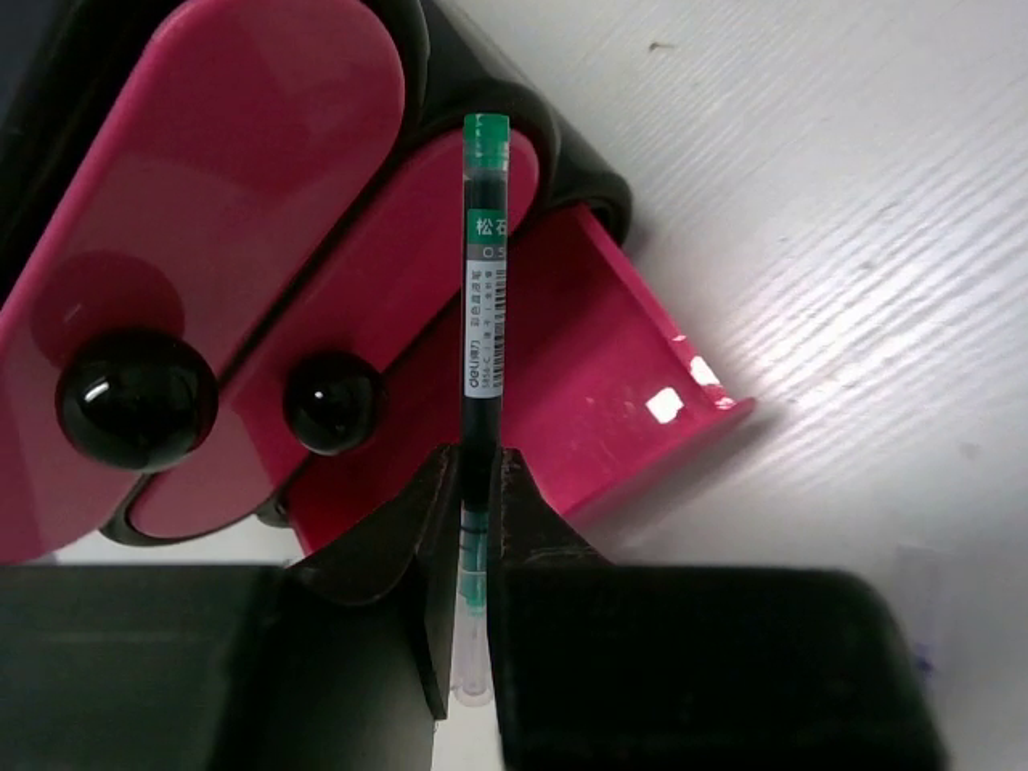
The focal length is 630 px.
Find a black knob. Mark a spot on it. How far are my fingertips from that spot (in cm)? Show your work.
Where the fingertips would meet: pixel (479, 462), depth ~ 14.9 cm
Black knob: pixel (137, 394), depth ~ 13.2 cm
Forward = object depth - fingertip depth = 13.2 - 14.9 = -1.7 cm
Right of the fingertips ~ -7.2 cm
Down from the fingertips ~ -1.6 cm
Distance = sqrt(forward**2 + right**2 + down**2) = sqrt((-1.7)**2 + (-7.2)**2 + (-1.6)**2) = 7.6 cm
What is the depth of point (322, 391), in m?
0.180
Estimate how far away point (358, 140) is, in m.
0.132
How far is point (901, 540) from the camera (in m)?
0.187
